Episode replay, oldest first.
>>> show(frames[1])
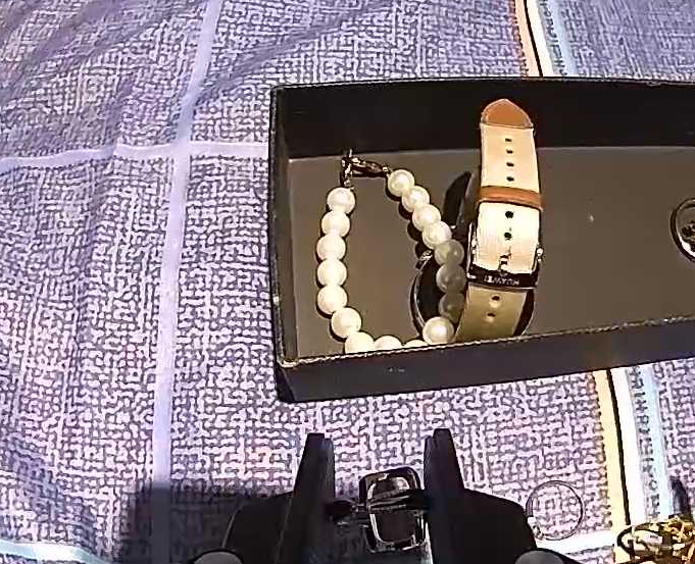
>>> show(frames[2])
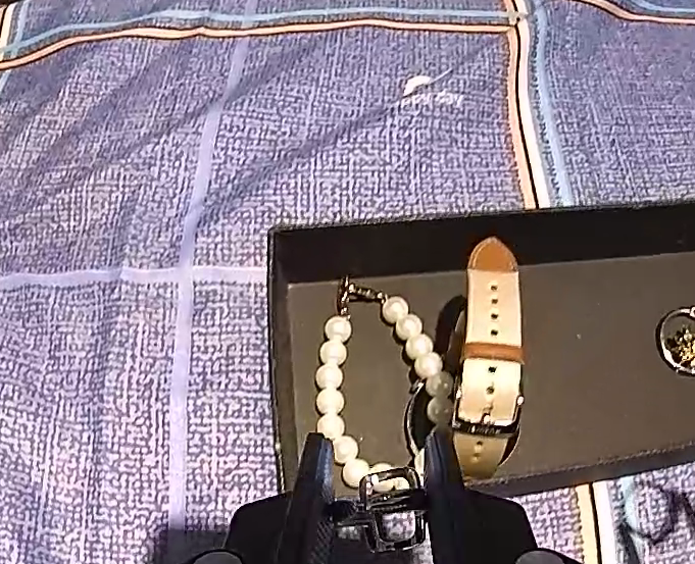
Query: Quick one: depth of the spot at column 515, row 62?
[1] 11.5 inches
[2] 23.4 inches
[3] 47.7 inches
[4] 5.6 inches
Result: [1]
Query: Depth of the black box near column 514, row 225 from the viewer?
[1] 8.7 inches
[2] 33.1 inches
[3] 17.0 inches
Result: [1]
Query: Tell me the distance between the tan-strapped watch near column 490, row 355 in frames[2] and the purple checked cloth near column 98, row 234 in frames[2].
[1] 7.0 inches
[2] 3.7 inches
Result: [1]
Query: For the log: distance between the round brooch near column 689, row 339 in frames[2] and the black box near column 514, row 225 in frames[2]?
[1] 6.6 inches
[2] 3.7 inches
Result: [2]
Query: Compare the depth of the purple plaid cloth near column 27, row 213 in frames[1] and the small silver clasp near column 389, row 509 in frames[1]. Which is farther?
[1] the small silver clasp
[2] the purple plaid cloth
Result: [2]
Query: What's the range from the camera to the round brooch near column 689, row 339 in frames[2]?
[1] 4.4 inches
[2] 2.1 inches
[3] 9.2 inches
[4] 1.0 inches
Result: [3]
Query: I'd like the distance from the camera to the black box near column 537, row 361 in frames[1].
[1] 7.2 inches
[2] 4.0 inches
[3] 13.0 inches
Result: [1]
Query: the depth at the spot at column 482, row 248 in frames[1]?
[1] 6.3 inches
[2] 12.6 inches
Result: [1]
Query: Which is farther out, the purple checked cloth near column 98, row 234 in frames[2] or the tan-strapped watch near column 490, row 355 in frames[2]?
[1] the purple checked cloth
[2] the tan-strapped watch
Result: [1]
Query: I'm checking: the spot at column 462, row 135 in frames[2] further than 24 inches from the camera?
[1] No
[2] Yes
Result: [1]
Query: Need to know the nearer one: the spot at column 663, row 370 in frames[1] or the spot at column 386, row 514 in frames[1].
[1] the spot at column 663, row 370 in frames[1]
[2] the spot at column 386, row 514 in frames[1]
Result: [2]
